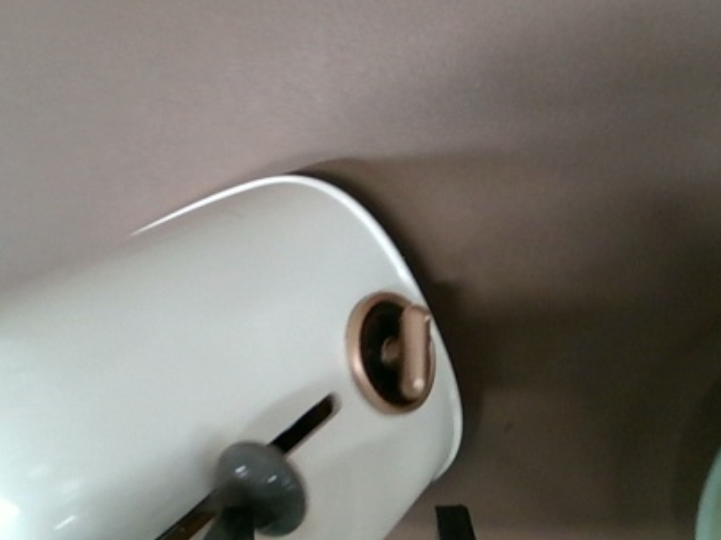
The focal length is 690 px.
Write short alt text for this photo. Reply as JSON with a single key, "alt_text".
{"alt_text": "Close, tilted view of a glossy white appliance with a copper-coloured knob and a grey lever on a brownish surface"}
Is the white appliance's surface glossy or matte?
Glossy
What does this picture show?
It shows the end of a shiny white appliance, probably a toaster, with a copper-coloured knob and a grey lever in a dark slot, against a plain brownish surface.
What's the distance from my viewpoint to the spot at (361, 533)? I need it in millimeters.
191
which one is more distant the grey toaster button at pixel (260, 483) or the copper-ringed round dial at pixel (393, 354)
copper-ringed round dial
